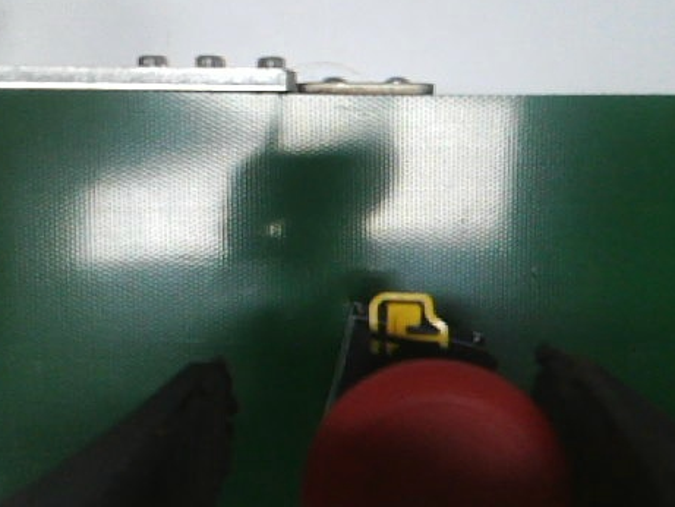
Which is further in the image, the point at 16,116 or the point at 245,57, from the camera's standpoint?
the point at 245,57

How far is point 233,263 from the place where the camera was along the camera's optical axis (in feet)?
0.57

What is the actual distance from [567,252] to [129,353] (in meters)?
0.11

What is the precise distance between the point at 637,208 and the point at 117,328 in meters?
0.13

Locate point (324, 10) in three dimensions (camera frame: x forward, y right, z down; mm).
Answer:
(237, -4, -80)

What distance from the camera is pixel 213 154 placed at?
0.17 meters

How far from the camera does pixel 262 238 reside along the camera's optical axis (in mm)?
172

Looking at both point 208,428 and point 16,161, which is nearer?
point 208,428

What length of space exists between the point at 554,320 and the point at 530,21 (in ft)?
0.38

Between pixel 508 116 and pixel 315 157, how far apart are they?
4.8cm

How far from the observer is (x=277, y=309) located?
173 mm

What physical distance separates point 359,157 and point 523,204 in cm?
4.1

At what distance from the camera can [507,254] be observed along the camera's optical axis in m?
0.17

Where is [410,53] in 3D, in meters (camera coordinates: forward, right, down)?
(0.238, 0.025, -0.067)

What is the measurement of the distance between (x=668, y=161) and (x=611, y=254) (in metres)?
0.03

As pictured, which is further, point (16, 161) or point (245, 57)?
point (245, 57)

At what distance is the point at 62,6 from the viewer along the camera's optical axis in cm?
23.6

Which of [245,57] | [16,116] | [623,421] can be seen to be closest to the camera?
[623,421]

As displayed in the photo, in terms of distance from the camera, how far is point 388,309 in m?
0.16

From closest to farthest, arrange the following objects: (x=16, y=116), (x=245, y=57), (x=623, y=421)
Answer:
(x=623, y=421), (x=16, y=116), (x=245, y=57)

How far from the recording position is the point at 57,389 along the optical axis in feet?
0.57

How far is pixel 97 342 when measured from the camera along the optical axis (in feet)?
0.57

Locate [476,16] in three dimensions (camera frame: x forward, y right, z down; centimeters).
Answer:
(23.8, 4.7, -7.9)
